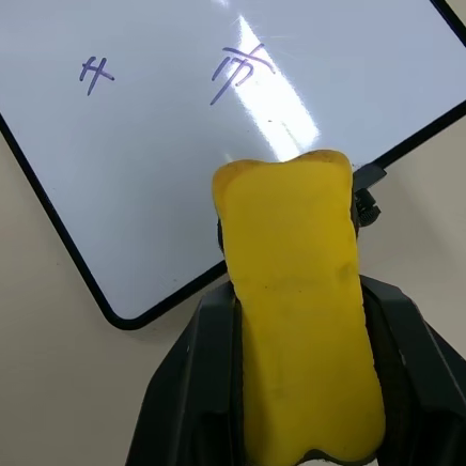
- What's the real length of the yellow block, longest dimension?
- 5.8 cm
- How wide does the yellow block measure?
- 2.2 cm
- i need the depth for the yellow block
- 7.4 cm
